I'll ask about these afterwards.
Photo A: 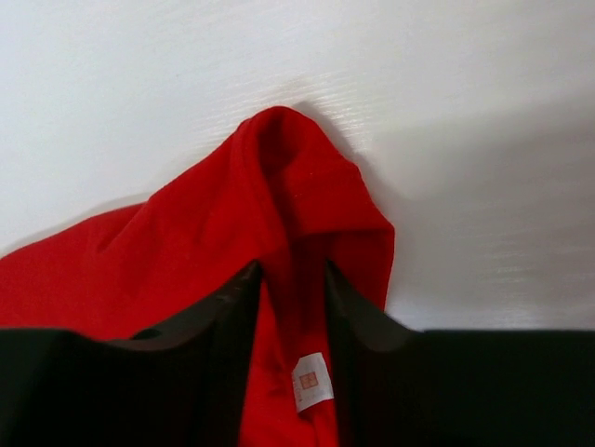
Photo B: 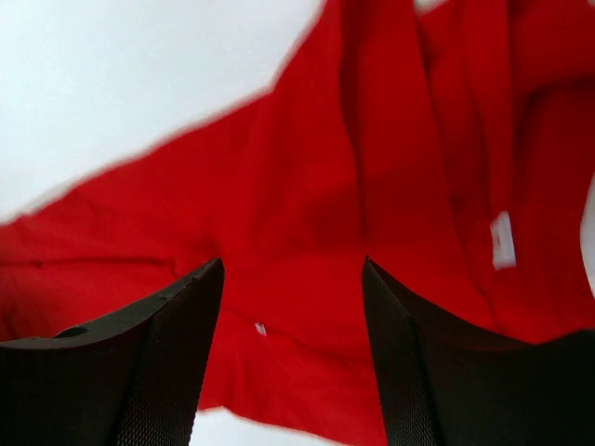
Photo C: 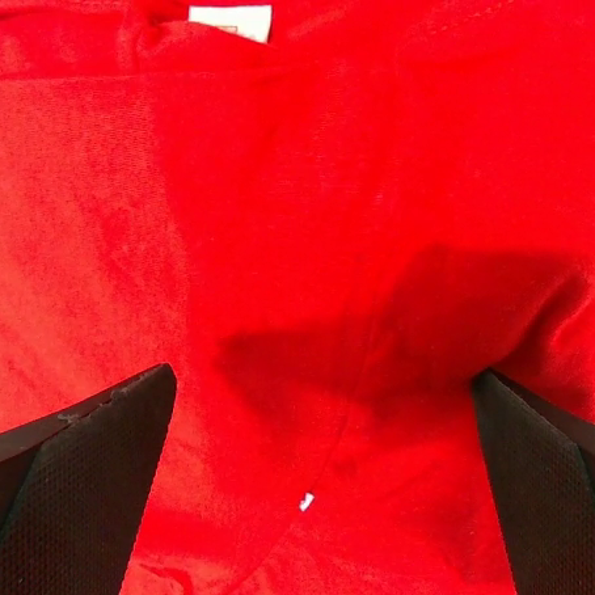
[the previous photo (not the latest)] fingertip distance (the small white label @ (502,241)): 10.3 cm.
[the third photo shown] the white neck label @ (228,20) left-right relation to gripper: Left.
